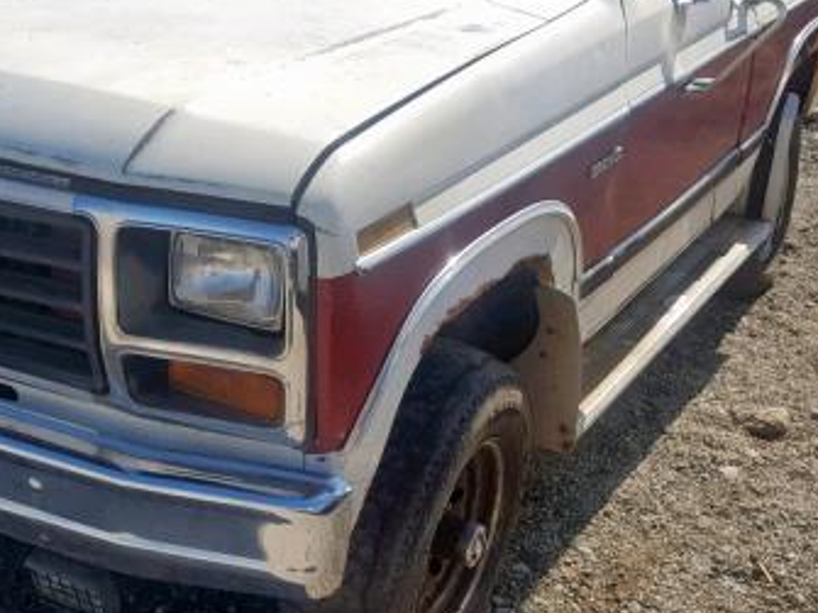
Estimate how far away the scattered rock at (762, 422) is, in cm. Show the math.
Edge pixels: (739, 423), (791, 423)
True size ≈ 15.3 cm
Size in the image = 791 - 739 = 52 px
Focal length ≈ 1600 px
Distance = focal length × true size / size in the image = 1600 × 15.3 / 52 = 470.8 cm
